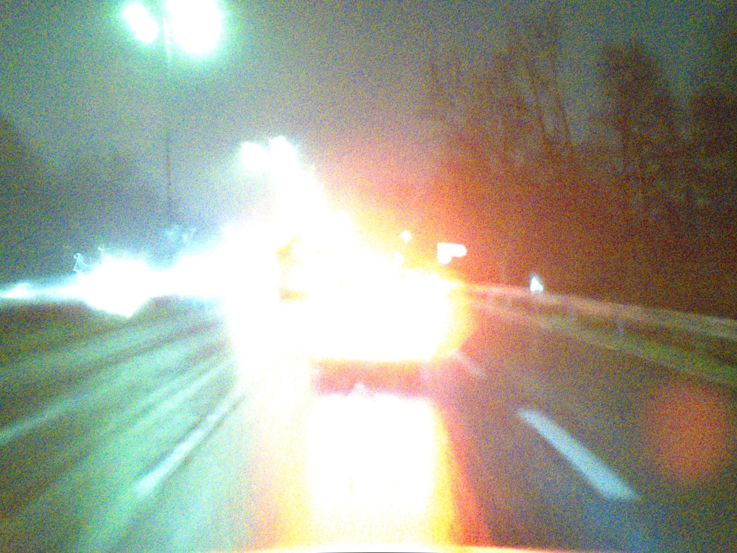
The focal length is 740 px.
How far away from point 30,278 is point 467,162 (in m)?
22.5

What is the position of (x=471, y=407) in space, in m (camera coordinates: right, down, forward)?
(1.15, 1.39, 8.31)

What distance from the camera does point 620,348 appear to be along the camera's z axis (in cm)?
1467

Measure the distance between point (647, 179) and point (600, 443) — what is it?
134 feet

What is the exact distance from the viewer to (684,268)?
69.6ft

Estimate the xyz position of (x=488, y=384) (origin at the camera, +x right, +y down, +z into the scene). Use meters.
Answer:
(1.63, 1.40, 10.11)

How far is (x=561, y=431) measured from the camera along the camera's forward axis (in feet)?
23.4

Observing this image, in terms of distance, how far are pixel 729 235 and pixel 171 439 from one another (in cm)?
1917

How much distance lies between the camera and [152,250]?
88.1 ft

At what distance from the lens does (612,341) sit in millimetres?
15549

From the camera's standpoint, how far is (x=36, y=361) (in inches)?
450

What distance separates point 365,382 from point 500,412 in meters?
2.21

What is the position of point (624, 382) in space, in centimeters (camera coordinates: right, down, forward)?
(357, 140, 1036)

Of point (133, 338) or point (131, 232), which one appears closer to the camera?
point (133, 338)

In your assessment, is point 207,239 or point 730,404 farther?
point 207,239

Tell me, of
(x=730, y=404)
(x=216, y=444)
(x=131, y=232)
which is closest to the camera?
(x=216, y=444)

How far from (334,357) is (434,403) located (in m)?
1.61

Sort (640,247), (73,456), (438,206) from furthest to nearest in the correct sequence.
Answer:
(438,206), (640,247), (73,456)

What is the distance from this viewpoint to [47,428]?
6.92 metres

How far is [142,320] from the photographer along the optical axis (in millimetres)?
20250

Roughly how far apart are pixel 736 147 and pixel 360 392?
3049 cm

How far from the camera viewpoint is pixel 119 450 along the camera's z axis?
616 centimetres

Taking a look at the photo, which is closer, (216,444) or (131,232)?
(216,444)
